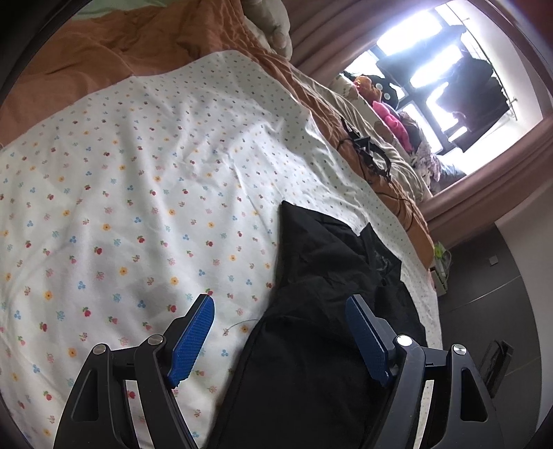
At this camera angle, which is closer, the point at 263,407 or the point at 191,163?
the point at 263,407

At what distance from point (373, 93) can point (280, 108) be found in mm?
1386

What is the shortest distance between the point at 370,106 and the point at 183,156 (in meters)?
1.417

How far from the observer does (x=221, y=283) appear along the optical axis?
8.26 inches

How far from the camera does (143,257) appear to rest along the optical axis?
6.49 inches

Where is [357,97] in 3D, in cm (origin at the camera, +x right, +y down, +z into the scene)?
(51.7, -92.2, 107.7)

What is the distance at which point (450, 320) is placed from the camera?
119.5 centimetres

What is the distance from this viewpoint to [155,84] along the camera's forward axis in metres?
0.257

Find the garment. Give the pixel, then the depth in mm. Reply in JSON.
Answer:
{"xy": [332, 287], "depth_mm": 282}

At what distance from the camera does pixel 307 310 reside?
9.22 inches

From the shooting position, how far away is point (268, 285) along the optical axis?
0.249m

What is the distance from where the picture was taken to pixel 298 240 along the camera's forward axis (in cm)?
28.5

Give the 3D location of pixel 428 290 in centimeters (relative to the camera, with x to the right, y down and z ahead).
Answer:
(61.4, 20.8, 68.8)

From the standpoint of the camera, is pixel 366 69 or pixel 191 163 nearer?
pixel 191 163

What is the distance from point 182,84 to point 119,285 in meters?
0.385

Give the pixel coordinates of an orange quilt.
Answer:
[103, 48]

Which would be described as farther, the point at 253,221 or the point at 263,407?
the point at 253,221

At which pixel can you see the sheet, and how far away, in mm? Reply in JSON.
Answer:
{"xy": [144, 166], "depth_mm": 201}

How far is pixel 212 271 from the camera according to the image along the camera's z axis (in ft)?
0.687

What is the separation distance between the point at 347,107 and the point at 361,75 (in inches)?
36.63
